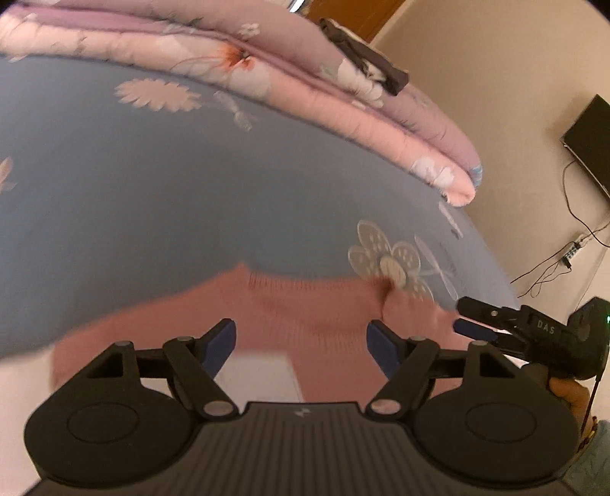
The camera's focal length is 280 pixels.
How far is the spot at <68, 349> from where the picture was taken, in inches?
5 inches, roughly.
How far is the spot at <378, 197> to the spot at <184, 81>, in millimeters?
Best guess: 438 millimeters.
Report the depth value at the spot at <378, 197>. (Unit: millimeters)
Looks like 531 millimeters.
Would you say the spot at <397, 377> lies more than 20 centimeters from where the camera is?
no
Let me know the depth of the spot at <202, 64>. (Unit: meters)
The camera is 0.42 meters from the spot at <202, 64>.
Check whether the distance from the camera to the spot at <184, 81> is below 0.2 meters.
no
